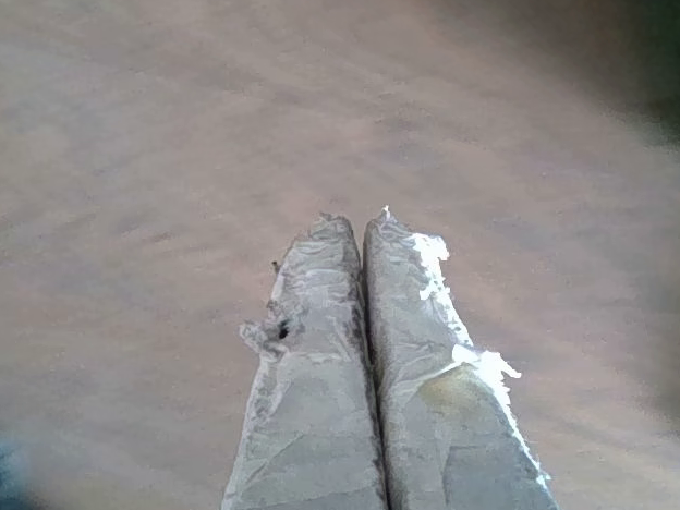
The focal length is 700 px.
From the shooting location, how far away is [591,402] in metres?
0.33

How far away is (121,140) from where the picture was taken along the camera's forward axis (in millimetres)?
316

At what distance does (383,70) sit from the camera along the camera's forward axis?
0.922ft

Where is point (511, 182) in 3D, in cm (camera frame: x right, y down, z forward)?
(6.9, -2.9, 29.2)

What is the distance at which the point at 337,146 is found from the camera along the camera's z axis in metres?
0.30

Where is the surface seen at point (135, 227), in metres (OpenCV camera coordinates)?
(-0.099, -0.013, 0.334)

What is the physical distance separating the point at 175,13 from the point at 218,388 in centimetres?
18.9

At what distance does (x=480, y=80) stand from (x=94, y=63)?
0.16 metres

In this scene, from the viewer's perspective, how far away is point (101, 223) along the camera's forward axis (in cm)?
33.8

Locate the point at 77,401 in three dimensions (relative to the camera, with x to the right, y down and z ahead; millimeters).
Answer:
(-152, 85, 394)

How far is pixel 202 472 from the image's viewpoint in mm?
401

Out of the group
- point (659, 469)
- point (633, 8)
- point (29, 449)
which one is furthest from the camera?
point (29, 449)

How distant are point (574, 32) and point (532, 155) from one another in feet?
0.16

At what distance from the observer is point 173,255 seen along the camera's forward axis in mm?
338

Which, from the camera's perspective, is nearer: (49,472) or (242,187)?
(242,187)

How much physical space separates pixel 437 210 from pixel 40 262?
204 millimetres

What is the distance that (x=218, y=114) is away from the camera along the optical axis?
11.89 inches

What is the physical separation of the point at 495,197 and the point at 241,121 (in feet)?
0.36

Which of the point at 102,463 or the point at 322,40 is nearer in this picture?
the point at 322,40

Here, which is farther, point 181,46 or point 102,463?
point 102,463

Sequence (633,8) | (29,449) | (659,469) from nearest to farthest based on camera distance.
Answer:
(633,8)
(659,469)
(29,449)

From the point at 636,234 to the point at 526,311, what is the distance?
0.06 metres

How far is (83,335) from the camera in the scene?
372 mm
